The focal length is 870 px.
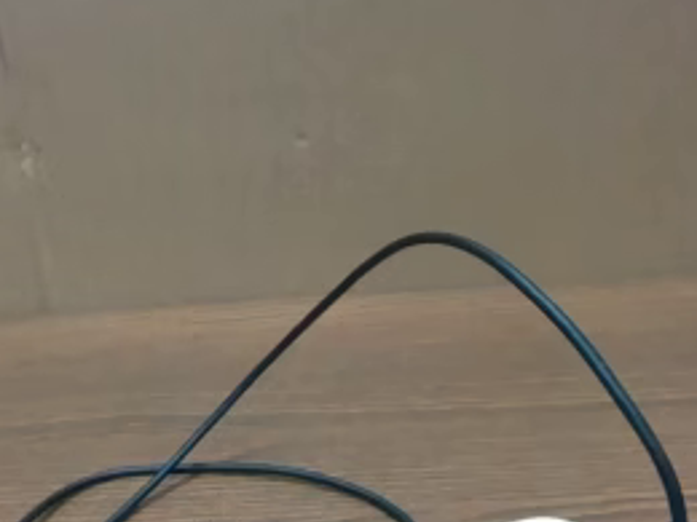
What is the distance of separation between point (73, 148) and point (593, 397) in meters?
0.363

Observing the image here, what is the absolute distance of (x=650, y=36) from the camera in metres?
0.575

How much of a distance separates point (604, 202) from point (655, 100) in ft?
0.235

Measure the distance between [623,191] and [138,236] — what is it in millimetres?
332

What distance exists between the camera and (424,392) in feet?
1.592

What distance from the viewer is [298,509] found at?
1.278 feet

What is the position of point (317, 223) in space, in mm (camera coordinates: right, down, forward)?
(-23, -25, 604)

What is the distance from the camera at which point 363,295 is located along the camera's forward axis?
613mm

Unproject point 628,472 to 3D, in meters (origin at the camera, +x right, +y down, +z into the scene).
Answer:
(0.129, 0.099, 0.409)

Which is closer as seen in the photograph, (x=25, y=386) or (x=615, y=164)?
(x=25, y=386)

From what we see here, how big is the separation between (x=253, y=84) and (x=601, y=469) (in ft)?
1.049

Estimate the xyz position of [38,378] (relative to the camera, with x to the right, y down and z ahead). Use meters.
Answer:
(-0.191, 0.072, 0.517)

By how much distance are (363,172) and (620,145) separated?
6.68 inches

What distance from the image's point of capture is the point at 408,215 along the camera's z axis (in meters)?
0.607

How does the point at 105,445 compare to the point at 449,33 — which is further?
the point at 449,33

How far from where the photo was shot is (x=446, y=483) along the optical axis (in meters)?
0.404

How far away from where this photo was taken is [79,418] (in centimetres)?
47.0

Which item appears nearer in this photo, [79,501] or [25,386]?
[79,501]

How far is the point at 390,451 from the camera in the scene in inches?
17.02

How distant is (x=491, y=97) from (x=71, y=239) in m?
0.299

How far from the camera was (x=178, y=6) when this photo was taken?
0.551 metres

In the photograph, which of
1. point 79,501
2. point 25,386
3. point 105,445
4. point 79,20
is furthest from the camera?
point 79,20

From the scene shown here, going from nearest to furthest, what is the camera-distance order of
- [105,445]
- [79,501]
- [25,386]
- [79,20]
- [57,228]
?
[79,501] → [105,445] → [25,386] → [79,20] → [57,228]
